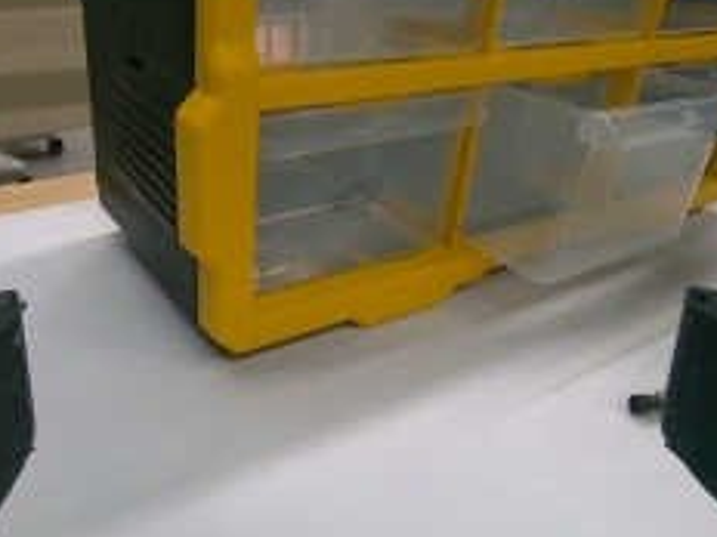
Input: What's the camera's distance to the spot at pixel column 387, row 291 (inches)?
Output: Along the camera's viewing axis, the spot at pixel column 387, row 291 is 12.4 in out.
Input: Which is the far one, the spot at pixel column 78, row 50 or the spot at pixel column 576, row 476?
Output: Seen from the camera, of the spot at pixel column 78, row 50 and the spot at pixel column 576, row 476 the further one is the spot at pixel column 78, row 50.
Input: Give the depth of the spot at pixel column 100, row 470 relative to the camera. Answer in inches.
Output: The image puts the spot at pixel column 100, row 470 at a depth of 8.8 in.
